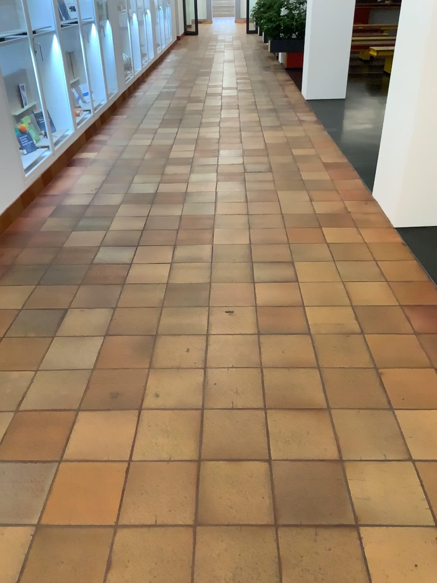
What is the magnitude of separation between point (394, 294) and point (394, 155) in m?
1.06

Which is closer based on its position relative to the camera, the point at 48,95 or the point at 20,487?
the point at 20,487

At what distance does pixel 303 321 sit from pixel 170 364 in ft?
2.33

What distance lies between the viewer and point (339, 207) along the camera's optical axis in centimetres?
370

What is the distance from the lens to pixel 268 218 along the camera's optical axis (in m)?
3.54

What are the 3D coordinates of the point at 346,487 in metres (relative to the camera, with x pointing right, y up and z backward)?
(0.43, -0.68, -1.62)

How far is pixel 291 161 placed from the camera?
464 centimetres

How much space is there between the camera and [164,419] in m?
1.91

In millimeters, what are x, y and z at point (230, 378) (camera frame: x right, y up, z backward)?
(54, -403, -2105)

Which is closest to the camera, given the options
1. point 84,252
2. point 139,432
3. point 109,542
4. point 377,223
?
point 109,542

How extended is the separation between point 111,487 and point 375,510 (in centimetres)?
87

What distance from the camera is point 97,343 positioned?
2.34 metres

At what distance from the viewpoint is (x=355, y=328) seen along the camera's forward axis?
7.81ft

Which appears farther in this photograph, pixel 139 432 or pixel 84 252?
pixel 84 252

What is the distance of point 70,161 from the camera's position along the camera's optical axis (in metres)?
4.80

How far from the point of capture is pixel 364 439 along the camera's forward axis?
5.86 ft

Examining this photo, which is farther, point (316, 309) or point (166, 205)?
point (166, 205)

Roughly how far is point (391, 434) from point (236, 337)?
2.75ft

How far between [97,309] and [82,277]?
38cm

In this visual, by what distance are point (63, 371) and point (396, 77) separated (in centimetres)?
263

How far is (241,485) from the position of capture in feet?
5.39

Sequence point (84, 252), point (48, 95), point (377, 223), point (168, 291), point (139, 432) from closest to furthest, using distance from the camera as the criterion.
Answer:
point (139, 432) < point (168, 291) < point (84, 252) < point (377, 223) < point (48, 95)

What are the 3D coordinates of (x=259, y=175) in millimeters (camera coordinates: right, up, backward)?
(374, 980, -4324)
